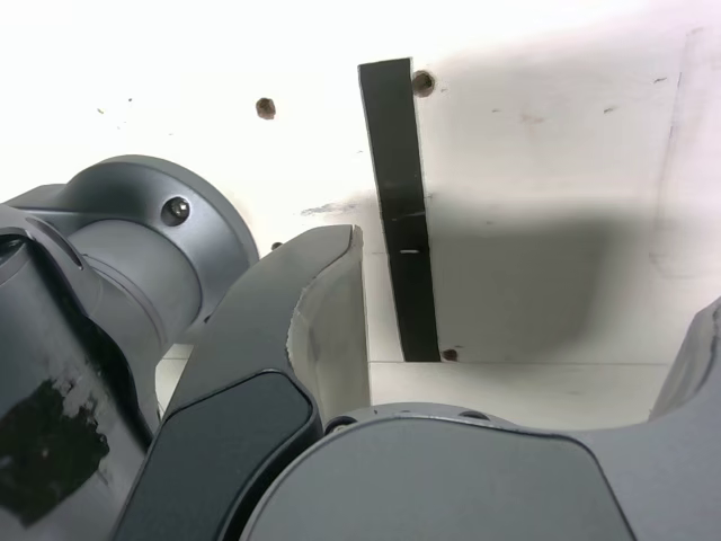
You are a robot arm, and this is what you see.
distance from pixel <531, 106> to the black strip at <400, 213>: 6.6 centimetres
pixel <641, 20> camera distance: 14.3 centimetres
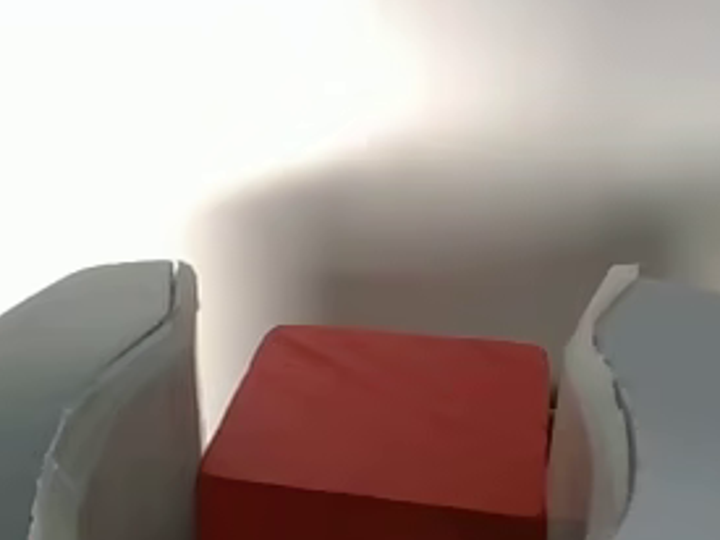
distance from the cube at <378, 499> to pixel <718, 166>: 10.2 centimetres
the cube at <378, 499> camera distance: 11.2 centimetres
